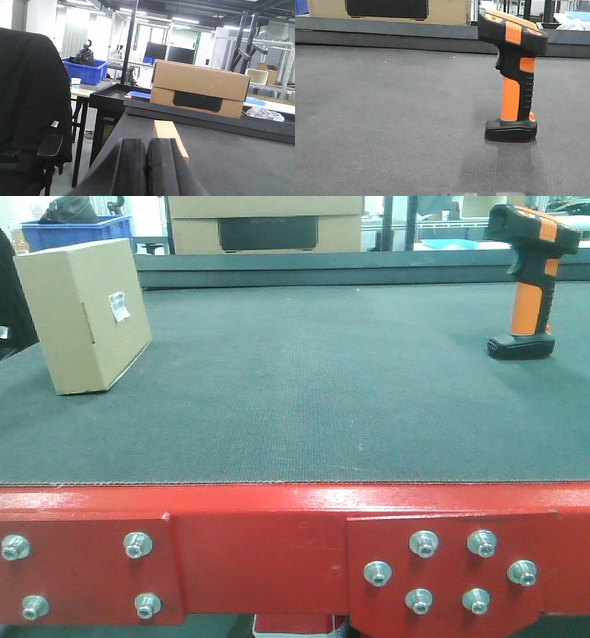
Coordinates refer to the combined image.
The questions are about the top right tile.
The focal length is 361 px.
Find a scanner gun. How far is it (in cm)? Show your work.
Position in the image: (511, 78)
Endpoints: (505, 141), (513, 16)
Span in the image = sqrt((513 - 505)^2 + (141 - 16)^2) = 125 px
True span: about 17.6 cm
Distance = focal length * true span / span in the image = 361 * 17.6 / 125 = 50.8 cm
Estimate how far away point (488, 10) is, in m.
0.472
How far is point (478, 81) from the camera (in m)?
0.816
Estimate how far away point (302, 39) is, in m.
1.128
